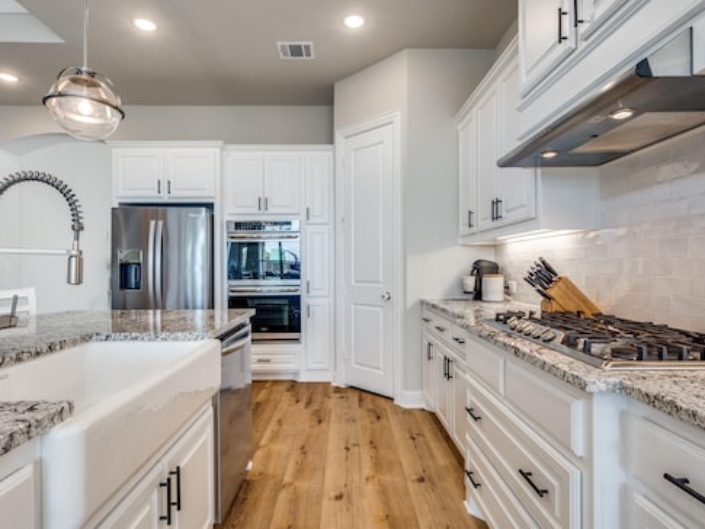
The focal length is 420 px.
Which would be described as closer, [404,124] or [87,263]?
[404,124]

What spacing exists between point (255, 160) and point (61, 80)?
2142mm

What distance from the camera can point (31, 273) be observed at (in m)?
5.11

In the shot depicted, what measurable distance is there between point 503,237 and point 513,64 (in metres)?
0.97

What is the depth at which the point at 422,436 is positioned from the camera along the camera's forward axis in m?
2.84

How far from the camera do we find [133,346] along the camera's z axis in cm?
159

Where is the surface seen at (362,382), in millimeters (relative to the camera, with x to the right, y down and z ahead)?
(89, 1089, 3838)

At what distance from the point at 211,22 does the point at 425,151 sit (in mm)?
1948

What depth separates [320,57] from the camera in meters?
3.73

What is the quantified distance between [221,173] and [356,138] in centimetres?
143

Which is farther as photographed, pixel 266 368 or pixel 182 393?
pixel 266 368

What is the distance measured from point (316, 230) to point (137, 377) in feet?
9.29

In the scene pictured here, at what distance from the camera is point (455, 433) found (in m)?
2.51

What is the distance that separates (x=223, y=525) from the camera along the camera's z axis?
1.85 m

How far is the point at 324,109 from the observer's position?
4947 millimetres

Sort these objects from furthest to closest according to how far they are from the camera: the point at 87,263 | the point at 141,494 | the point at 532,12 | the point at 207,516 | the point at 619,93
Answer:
the point at 87,263
the point at 532,12
the point at 207,516
the point at 619,93
the point at 141,494

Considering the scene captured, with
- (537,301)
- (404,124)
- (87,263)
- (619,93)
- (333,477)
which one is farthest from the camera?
(87,263)

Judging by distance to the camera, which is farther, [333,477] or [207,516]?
[333,477]

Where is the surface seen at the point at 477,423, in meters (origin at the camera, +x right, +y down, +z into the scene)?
(0.54, 0.70, 1.83)

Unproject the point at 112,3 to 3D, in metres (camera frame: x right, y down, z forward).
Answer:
(-1.71, -1.85, 2.95)

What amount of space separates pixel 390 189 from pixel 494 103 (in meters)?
1.21

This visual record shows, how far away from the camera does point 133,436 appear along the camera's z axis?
2.89ft

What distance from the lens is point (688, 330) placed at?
60.7 inches
